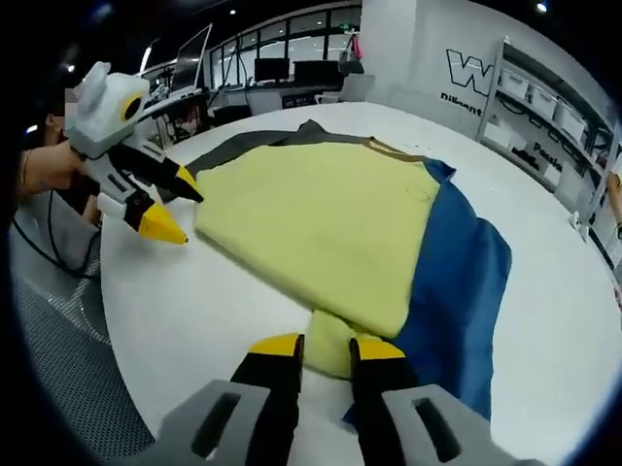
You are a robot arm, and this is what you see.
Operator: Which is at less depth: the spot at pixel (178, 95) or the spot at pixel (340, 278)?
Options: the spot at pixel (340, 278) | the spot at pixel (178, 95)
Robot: the spot at pixel (340, 278)
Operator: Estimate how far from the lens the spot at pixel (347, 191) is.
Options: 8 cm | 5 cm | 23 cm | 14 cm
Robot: 23 cm
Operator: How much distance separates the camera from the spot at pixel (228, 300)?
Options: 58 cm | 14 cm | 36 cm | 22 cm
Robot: 14 cm
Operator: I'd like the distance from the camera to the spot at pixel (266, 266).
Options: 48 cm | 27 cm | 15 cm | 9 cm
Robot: 15 cm
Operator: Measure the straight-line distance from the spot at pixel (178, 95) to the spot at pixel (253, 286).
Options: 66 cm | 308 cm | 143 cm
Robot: 66 cm
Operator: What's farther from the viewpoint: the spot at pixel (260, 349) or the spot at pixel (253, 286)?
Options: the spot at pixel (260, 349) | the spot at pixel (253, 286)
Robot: the spot at pixel (253, 286)
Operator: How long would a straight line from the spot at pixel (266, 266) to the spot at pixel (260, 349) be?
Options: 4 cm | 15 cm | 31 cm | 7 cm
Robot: 7 cm
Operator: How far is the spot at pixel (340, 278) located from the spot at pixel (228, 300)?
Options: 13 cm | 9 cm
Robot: 9 cm
